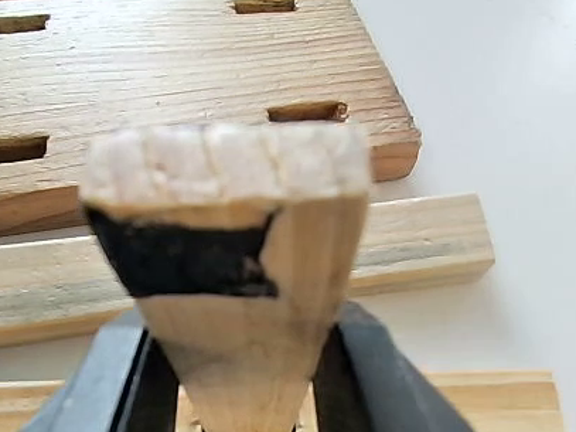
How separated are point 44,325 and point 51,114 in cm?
8.0

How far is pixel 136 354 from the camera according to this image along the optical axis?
6.4 cm

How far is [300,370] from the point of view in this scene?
0.074m

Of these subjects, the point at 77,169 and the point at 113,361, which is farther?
the point at 77,169

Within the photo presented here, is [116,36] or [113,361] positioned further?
[116,36]

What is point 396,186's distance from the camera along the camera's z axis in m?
0.180

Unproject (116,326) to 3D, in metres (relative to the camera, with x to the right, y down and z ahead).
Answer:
(-0.030, 0.019, 0.070)

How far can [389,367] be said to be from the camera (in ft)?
0.210

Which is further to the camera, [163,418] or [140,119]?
[140,119]

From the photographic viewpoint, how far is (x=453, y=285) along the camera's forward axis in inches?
6.13

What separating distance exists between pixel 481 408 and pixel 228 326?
0.096 meters

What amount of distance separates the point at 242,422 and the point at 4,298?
89mm

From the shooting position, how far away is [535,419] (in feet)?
0.393

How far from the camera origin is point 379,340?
0.069 m

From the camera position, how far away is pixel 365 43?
19.6cm

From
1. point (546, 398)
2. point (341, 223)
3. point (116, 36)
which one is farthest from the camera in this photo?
point (116, 36)

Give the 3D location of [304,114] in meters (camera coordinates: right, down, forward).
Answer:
(0.006, -0.038, 0.173)

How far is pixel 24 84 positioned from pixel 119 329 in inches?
5.54

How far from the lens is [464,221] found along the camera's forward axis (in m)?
0.158

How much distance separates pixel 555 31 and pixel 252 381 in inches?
10.03

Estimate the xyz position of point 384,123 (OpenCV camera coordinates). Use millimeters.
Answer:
(36, -34, 171)

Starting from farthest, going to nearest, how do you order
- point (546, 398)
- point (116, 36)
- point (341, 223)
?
point (116, 36) > point (546, 398) > point (341, 223)

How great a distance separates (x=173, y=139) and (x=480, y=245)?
0.424 feet
